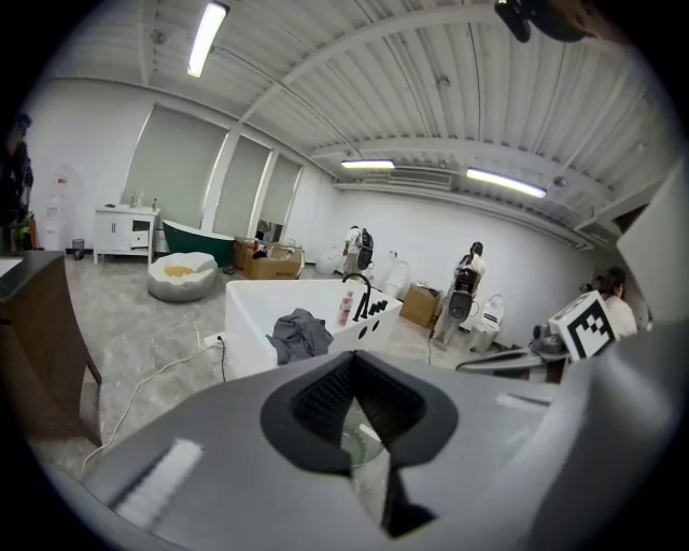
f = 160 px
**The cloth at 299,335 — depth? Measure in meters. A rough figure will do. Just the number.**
0.59

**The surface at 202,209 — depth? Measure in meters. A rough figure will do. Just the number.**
2.24

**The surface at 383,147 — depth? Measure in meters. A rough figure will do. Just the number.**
2.16

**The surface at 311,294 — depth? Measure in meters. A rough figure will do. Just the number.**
1.22

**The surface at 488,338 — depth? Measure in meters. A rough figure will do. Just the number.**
1.98

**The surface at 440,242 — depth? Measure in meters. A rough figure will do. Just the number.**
3.00

